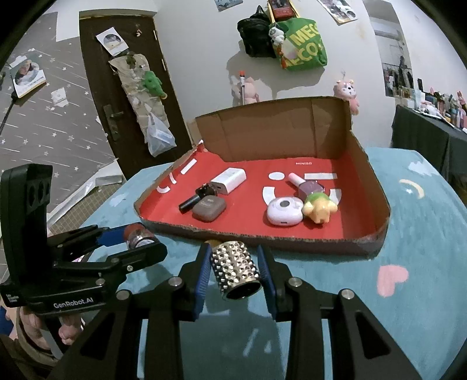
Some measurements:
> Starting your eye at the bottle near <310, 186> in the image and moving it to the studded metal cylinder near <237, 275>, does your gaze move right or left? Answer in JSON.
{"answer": "left"}
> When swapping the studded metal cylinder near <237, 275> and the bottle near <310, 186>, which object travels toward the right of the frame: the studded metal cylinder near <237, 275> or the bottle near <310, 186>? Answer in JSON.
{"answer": "the studded metal cylinder"}
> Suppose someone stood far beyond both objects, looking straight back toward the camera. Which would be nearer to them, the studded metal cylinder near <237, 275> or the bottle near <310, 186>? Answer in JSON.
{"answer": "the bottle"}
